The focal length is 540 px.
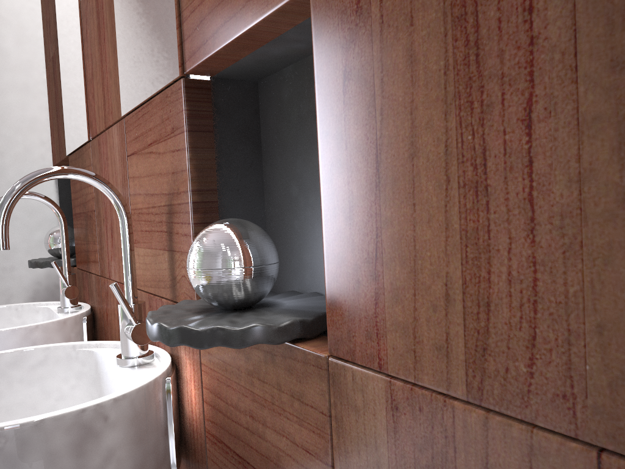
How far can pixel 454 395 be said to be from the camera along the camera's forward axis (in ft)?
1.17

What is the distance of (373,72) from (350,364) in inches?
9.2

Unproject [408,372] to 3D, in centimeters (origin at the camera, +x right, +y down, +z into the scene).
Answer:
(7, 10, 39)

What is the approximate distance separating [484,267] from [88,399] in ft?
2.81

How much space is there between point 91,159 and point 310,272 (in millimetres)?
789

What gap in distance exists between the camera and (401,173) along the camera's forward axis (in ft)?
1.25

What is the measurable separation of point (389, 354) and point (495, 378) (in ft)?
0.32

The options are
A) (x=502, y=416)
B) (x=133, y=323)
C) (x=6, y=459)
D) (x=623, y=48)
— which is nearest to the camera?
(x=623, y=48)

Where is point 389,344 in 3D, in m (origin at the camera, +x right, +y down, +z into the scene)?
(0.06, 0.08, 0.41)

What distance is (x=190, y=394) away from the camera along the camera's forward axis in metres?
0.79

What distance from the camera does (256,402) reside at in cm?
61

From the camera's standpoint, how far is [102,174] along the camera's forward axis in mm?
1181

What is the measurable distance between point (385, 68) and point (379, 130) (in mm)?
45

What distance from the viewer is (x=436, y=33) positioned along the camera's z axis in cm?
35

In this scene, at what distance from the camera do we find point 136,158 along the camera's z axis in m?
0.95

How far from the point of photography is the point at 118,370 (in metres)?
0.82

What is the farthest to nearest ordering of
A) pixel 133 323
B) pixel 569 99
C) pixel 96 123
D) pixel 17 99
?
pixel 17 99, pixel 96 123, pixel 133 323, pixel 569 99

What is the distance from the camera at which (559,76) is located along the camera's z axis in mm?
278

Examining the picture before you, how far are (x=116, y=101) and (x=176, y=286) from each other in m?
0.43

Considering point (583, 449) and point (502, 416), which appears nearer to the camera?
point (583, 449)

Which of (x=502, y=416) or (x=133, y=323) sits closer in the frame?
(x=502, y=416)

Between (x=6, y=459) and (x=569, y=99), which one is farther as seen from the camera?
(x=6, y=459)

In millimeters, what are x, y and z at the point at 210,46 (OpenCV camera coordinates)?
(-123, -226, 651)
